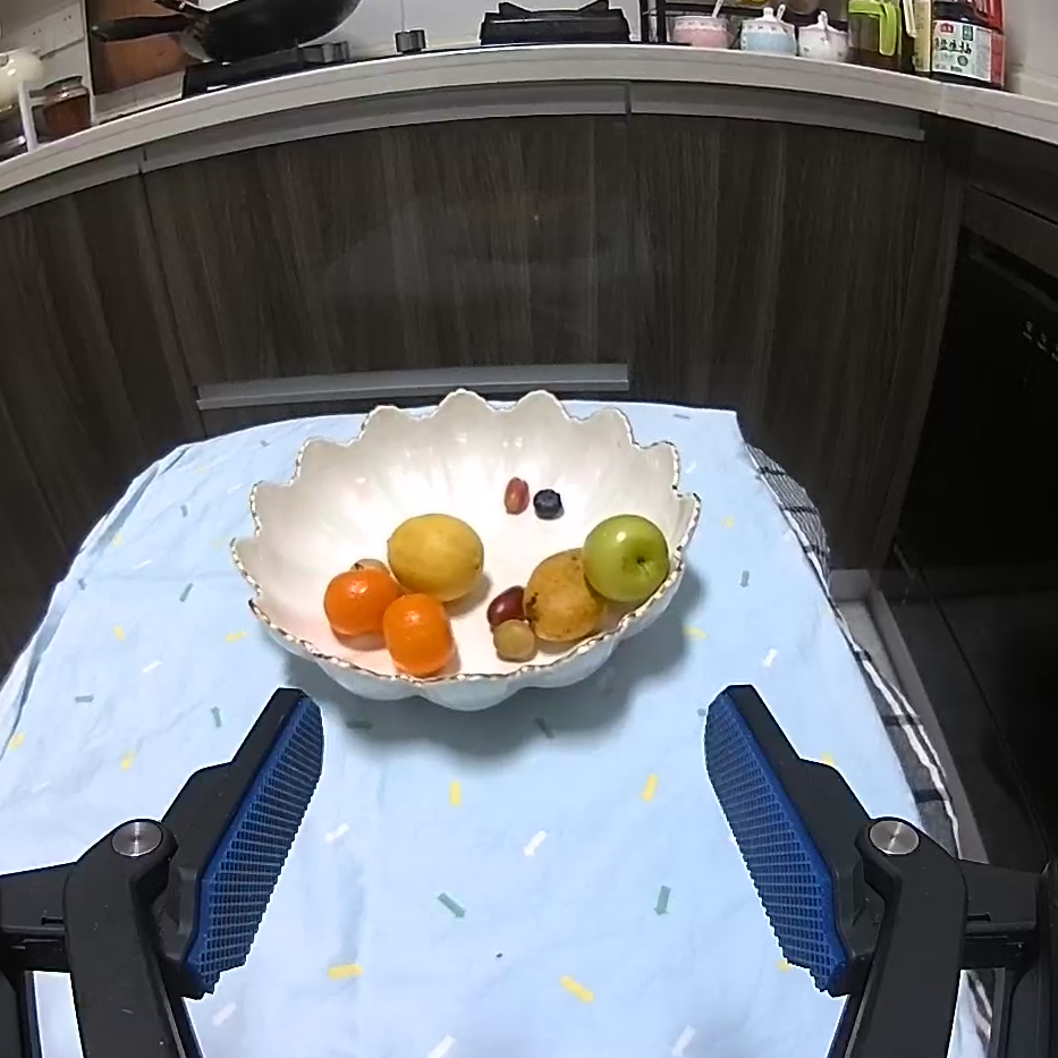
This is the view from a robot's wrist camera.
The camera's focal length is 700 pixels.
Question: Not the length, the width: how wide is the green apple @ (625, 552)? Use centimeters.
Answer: Around 4.7 centimeters.

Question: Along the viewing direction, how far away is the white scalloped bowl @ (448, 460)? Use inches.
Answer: Around 20.6 inches.

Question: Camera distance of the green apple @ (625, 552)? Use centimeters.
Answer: Around 36.5 centimeters.

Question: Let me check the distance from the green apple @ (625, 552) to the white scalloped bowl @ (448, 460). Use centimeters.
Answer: Around 20.1 centimeters.

